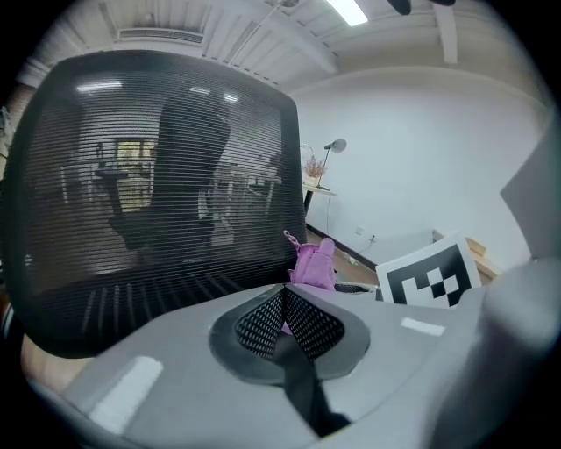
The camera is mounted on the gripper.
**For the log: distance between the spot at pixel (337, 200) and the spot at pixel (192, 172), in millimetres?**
About 1895 millimetres apart.

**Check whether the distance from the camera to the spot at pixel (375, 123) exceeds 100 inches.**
no

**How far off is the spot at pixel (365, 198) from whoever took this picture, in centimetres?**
It's roughly 146.0 centimetres from the lens.

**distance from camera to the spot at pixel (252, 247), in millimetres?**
Approximately 188 millimetres.

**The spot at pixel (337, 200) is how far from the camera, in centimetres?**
Roughly 177.8 centimetres from the viewpoint.

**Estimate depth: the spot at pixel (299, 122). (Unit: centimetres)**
About 219.3 centimetres from the camera.

